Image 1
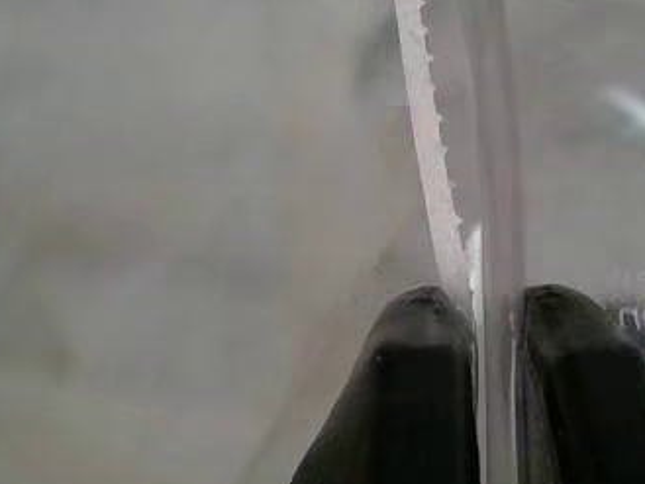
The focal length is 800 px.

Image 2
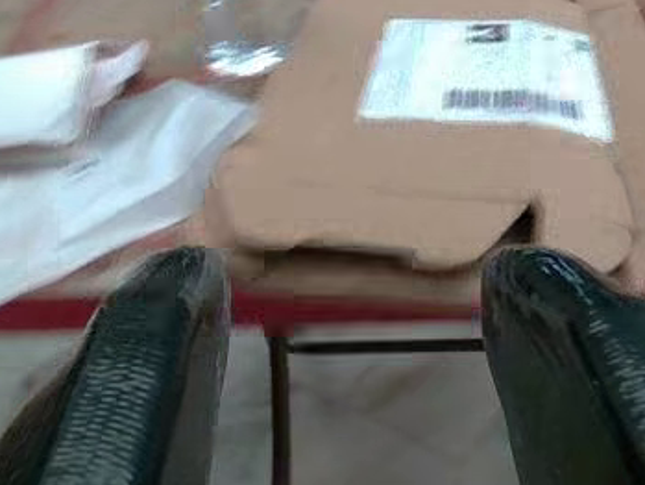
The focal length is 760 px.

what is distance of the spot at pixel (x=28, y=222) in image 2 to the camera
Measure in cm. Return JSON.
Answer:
{"value_cm": 27.4}
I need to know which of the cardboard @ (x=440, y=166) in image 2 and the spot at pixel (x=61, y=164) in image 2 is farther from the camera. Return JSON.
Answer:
{"value": "spot at pixel (x=61, y=164) in image 2"}
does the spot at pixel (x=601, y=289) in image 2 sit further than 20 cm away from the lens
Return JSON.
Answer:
{"value": false}
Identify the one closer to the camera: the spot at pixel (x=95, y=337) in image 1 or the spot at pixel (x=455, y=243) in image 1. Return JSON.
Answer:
{"value": "spot at pixel (x=455, y=243) in image 1"}
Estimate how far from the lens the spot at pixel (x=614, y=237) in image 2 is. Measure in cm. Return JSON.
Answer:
{"value_cm": 22.9}
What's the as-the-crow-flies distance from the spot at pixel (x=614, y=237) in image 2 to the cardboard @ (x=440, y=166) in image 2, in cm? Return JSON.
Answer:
{"value_cm": 6.3}
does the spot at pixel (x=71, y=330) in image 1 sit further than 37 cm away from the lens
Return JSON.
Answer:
{"value": true}
